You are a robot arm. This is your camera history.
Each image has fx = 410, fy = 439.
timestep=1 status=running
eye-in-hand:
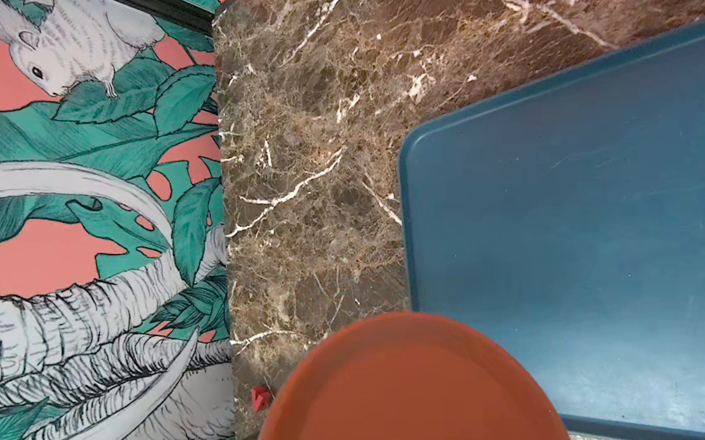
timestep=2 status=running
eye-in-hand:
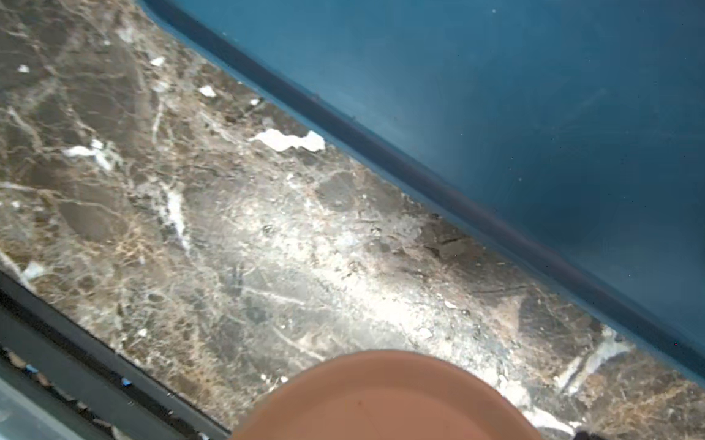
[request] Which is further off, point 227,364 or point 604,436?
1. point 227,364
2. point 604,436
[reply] 1.
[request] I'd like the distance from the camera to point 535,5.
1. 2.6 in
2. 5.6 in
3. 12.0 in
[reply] 2.
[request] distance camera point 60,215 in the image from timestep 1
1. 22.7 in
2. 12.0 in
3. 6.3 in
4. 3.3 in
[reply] 1.
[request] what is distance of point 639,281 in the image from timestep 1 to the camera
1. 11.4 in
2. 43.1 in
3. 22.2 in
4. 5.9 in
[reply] 1.
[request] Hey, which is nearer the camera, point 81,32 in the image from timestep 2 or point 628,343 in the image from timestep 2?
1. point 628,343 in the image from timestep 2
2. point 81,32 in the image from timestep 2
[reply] 1.
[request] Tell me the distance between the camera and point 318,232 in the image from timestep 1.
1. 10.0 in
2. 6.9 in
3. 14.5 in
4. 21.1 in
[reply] 4.
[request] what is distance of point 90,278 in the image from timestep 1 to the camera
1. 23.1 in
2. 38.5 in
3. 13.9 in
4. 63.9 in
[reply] 1.
